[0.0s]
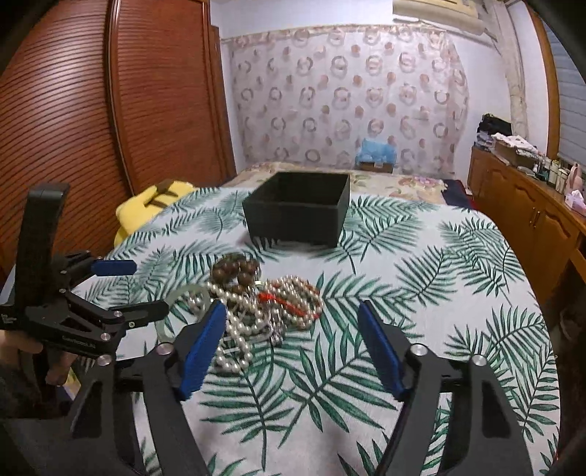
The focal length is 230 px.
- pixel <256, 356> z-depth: 17.3cm
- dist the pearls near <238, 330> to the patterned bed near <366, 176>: 133.4cm
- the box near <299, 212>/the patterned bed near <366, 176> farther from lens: The patterned bed
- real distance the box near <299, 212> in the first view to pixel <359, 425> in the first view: 22.9cm
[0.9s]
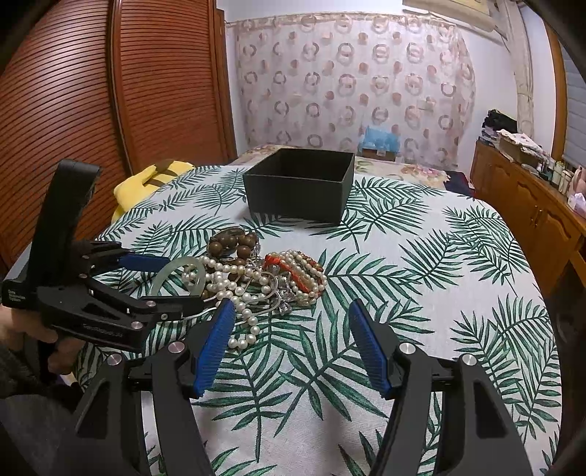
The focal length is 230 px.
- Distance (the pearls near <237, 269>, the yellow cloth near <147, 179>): 68.3cm
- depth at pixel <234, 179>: 41.1cm
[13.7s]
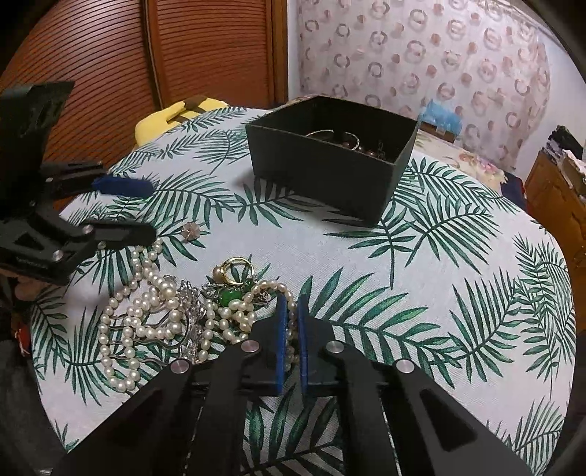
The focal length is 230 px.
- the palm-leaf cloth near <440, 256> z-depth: 14.7cm
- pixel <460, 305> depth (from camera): 12.1cm
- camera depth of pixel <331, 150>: 14.2cm
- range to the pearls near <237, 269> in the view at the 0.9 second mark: 19.4cm
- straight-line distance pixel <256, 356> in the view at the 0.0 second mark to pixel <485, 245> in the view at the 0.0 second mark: 34.4cm
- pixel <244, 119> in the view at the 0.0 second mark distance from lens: 208.4cm
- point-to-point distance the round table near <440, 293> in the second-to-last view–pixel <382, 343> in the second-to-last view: 14.4cm
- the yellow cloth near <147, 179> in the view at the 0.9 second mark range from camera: 63.9cm
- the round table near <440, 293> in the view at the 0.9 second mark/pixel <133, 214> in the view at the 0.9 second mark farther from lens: Pixel <133, 214> in the view at the 0.9 second mark
